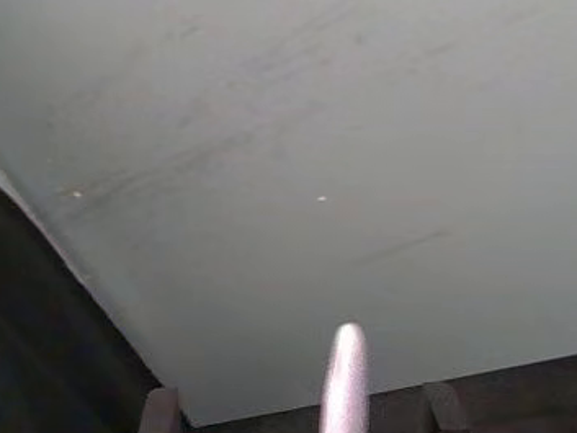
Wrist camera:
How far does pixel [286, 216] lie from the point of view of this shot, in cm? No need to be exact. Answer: 76 centimeters.
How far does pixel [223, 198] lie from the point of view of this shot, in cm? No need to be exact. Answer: 77 centimeters.
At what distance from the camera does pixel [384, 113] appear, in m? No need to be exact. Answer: 0.65 meters.
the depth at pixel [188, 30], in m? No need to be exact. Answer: 0.67 meters.
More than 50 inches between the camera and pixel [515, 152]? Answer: No.
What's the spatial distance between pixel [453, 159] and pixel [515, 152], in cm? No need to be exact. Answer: 6 centimeters.
